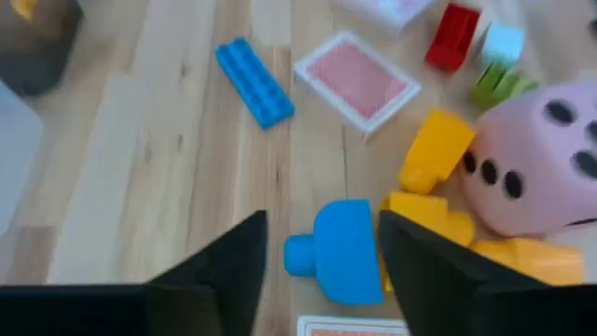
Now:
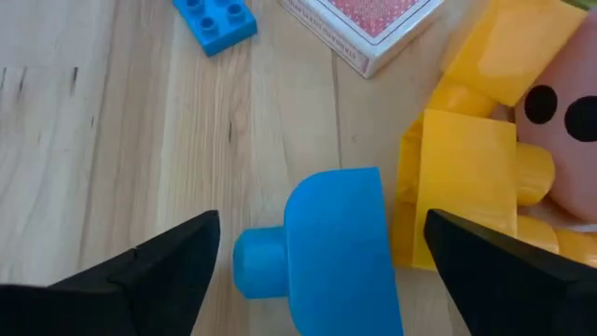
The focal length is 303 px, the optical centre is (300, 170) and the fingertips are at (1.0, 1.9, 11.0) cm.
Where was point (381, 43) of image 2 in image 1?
[372, 123]
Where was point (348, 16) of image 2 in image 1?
[352, 106]
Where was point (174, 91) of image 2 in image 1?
[242, 151]
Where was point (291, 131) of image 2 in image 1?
[316, 176]
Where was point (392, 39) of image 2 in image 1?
[378, 122]
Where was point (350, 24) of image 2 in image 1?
[353, 111]
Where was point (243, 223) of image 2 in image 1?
[287, 232]
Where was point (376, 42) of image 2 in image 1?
[369, 123]
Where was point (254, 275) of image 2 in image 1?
[295, 262]
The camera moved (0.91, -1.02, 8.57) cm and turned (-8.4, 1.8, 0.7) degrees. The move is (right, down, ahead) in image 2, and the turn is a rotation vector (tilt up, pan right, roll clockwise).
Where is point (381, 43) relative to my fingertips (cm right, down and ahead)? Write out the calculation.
Match in image 1: (372, 123)
Lens distortion: small
Corrected for the turn = (372, 123) rotated by (8.4, -1.8, -0.7) degrees = (363, 76)
Disparity in y = 76 - 43 = 33 px
Pixels from centre = 76 - 170 = -94 px
Depth = (focal length × move down - pixels from centre × move ahead) / disparity = (303 × (-1.02) - (-94) × 8.57) / 33 = (-309.06 - (-805.58)) / 33 = 496.52 / 33 = 15.0 cm
Right of the camera = (x - centre x) × depth / focal length = (381 - 300) × 15.0 / 303 = 4.0 cm
Down from the camera = (y - centre y) × depth / focal length = (43 - 170) × 15.0 / 303 = -6.3 cm
Offset = (right, down, depth) - fingertips = (4.0, -6.3, 15.0) - (1.0, 1.9, 11.0) = (3.0, -8.2, 4.0) cm
Between the fingers? no
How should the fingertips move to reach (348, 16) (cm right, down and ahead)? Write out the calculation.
Match in image 1: (352, 106)
Lens distortion: small
Corrected for the turn = (352, 106) rotated by (8.4, -1.8, -0.7) degrees = (343, 58)
Disparity in y = 58 - 16 = 42 px
Pixels from centre = 58 - 170 = -112 px
Depth = (focal length × move down - pixels from centre × move ahead) / disparity = (303 × (-1.02) - (-112) × 8.57) / 42 = (-309.06 - (-959.84)) / 42 = 650.78 / 42 = 15.5 cm
Right of the camera = (x - centre x) × depth / focal length = (348 - 300) × 15.5 / 303 = 2.5 cm
Down from the camera = (y - centre y) × depth / focal length = (16 - 170) × 15.5 / 303 = -7.9 cm
Offset = (right, down, depth) - fingertips = (2.5, -7.9, 15.5) - (1.0, 1.9, 11.0) = (1.5, -9.8, 4.5) cm
Between the fingers? no
